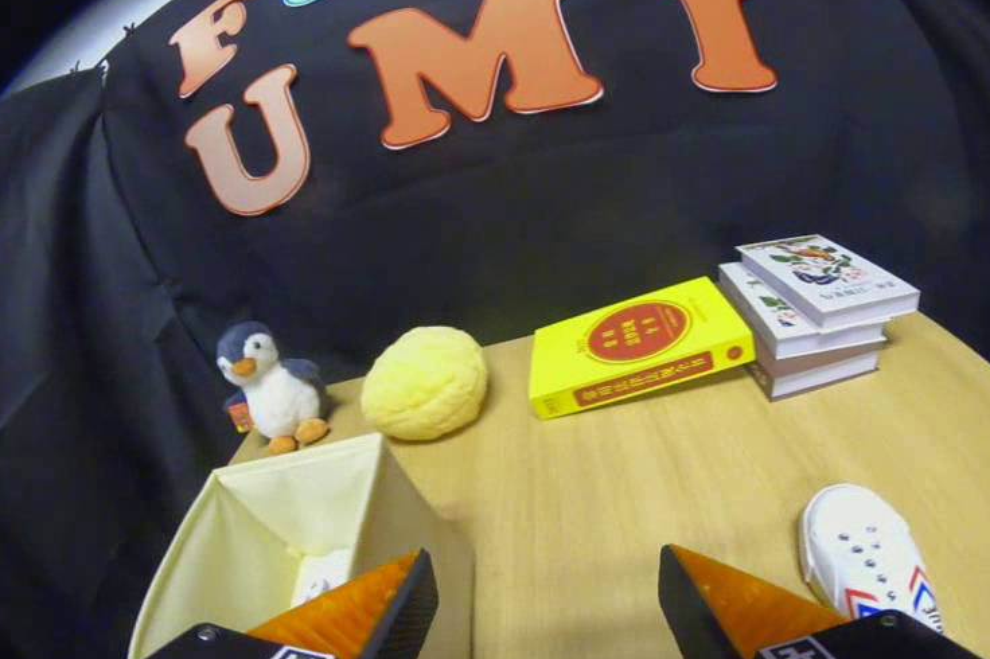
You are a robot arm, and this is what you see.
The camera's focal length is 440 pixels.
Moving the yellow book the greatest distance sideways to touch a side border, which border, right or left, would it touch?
left
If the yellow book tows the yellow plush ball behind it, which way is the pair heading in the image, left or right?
right
